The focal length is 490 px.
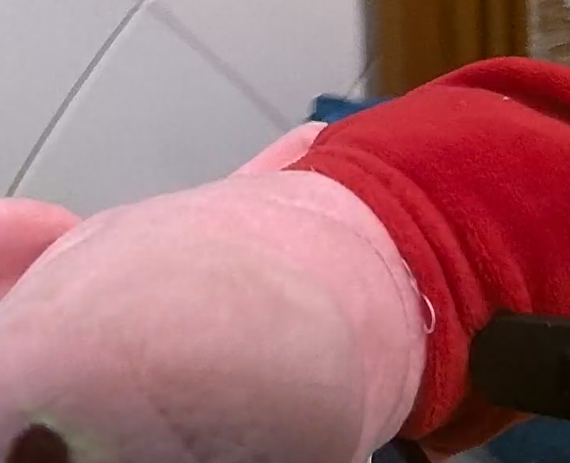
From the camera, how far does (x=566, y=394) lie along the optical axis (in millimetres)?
71

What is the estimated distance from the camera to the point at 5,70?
52.6cm

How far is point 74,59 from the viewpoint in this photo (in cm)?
58.2

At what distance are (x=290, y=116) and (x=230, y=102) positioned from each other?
0.420 ft

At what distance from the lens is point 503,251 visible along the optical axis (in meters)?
0.091

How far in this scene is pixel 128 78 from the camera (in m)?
0.642

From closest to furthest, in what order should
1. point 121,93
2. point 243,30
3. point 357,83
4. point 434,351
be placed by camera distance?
point 434,351
point 121,93
point 243,30
point 357,83

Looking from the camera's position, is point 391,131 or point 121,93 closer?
point 391,131

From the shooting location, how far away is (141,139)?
2.238 feet

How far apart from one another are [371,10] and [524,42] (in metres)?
0.443

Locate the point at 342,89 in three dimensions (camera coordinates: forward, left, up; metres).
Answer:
(0.908, -0.116, 0.273)

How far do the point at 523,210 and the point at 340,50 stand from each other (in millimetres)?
854

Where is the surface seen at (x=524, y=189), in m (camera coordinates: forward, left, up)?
(0.095, -0.051, 0.010)

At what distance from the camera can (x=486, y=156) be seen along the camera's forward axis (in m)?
0.096

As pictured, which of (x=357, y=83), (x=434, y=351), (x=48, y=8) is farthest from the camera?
(x=357, y=83)

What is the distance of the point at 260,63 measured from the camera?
775 mm

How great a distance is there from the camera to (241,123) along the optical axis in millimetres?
785

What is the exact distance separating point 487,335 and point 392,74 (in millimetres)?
860

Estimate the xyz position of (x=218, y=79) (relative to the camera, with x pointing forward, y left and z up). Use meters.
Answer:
(0.735, 0.097, 0.239)

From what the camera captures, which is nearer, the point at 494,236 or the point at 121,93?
the point at 494,236

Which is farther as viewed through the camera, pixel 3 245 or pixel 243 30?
pixel 243 30

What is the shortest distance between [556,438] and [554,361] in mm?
344

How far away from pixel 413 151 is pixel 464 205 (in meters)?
0.015
